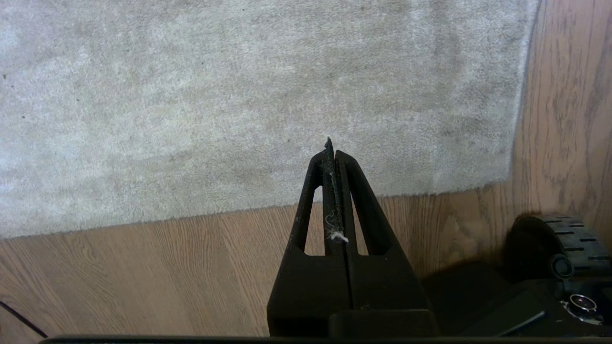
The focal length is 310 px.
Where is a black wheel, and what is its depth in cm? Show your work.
Location: (557, 246)
Edges: (503, 249), (600, 243)
Size in the image = sqrt((600 - 503)^2 + (249 - 243)^2) = 97 px
True size ≈ 14.0 cm
Distance = focal length * true size / size in the image = 310 * 14.0 / 97 = 44.7 cm
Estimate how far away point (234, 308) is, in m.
0.620
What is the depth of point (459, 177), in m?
0.458
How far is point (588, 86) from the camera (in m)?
0.425
